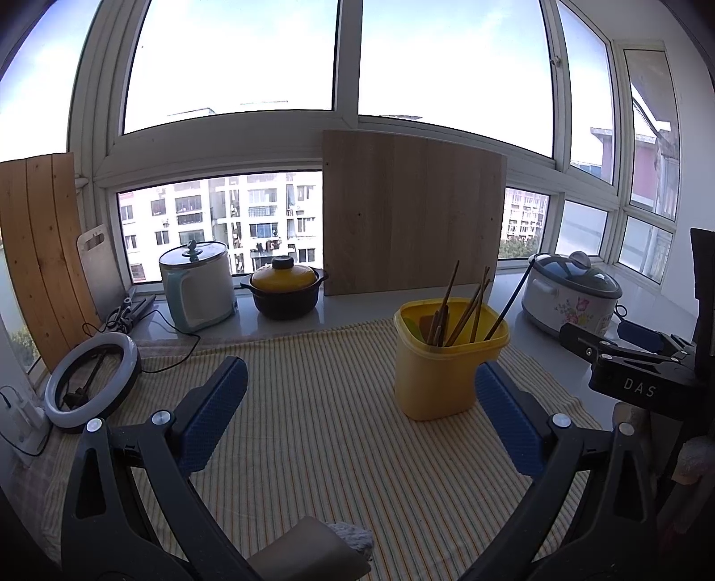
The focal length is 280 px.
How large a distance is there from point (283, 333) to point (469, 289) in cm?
54.0

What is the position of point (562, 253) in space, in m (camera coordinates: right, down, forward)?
(1.023, -0.147, 1.097)

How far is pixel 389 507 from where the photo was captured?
0.742 ft

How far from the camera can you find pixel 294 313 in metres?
0.585

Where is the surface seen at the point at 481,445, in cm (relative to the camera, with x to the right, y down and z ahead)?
(16.6, 21.9, 29.7)

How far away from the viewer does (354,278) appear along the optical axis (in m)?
0.709

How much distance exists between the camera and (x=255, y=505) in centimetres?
21.4

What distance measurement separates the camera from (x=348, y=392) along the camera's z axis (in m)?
0.399

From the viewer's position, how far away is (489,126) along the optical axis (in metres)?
0.757

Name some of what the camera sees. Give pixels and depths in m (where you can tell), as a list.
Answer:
- leaning wooden board [406, 214]: 0.685 m
- yellow-lidded black pot [283, 286]: 0.556 m
- ring light [91, 384]
- striped cloth [312, 447]: 0.302 m
- yellow plastic container [440, 371]: 0.294 m
- white kettle-like pot [196, 286]: 0.483 m

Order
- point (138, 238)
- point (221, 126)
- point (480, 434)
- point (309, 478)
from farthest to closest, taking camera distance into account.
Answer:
point (138, 238) → point (221, 126) → point (480, 434) → point (309, 478)

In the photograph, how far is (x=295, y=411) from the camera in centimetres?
35.5

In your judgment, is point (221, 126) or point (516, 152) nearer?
point (221, 126)

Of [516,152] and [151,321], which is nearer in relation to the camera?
[151,321]

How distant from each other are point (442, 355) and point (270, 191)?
1.980 feet

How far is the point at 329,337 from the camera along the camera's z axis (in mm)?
527

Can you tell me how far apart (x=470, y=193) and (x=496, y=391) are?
74.2 cm

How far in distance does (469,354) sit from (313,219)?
0.577 meters
